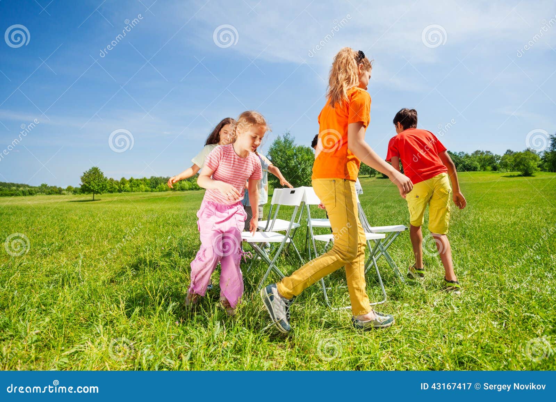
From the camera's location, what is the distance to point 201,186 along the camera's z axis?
2.62m

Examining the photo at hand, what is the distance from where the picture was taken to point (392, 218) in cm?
936

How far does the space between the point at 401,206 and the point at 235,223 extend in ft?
42.5

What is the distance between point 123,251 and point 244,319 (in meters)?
2.87

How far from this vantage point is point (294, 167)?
40562mm

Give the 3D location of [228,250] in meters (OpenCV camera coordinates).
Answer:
(-0.41, 0.41, 2.64)

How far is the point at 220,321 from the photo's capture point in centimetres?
253

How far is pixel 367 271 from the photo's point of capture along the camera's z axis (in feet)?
12.5

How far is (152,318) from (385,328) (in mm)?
1785

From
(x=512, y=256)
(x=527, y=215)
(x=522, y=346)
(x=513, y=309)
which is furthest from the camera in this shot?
(x=527, y=215)

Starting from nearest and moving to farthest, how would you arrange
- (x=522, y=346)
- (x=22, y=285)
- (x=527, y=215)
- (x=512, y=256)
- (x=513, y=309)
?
(x=522, y=346)
(x=513, y=309)
(x=22, y=285)
(x=512, y=256)
(x=527, y=215)

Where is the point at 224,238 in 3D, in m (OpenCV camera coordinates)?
(-0.44, 0.32, 2.65)

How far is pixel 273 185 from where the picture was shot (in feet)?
114

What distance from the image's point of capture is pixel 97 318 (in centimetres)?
252

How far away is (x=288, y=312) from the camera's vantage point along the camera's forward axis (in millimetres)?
2396

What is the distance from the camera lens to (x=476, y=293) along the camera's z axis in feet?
10.2

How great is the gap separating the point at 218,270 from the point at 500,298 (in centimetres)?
285

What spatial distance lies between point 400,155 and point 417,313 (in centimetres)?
177

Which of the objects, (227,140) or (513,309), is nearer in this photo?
(513,309)

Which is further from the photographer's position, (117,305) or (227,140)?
(227,140)

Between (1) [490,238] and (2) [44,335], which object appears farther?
(1) [490,238]

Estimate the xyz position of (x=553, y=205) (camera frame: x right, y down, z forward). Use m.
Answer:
(10.24, 0.17, 11.83)

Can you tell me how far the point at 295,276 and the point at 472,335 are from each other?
133 cm
